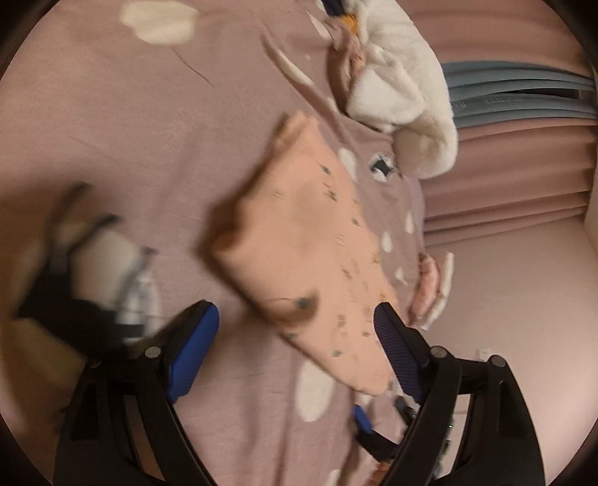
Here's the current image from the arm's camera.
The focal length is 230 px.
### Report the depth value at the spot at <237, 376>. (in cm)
10.9 cm

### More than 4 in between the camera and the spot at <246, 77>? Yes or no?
yes

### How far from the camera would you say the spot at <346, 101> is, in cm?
36.9 cm

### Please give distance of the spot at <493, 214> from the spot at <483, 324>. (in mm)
793 mm

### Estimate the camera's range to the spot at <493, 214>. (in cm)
120.4 cm

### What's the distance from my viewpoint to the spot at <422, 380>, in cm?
6.2 cm

